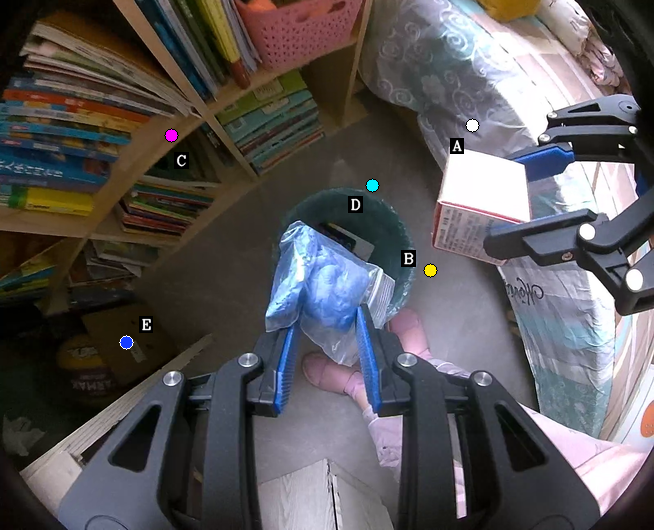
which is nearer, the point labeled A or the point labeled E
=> the point labeled A
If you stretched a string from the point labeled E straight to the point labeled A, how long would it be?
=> ~90.3 cm
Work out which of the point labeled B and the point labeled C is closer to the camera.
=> the point labeled C
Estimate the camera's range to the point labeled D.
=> ~69.1 cm
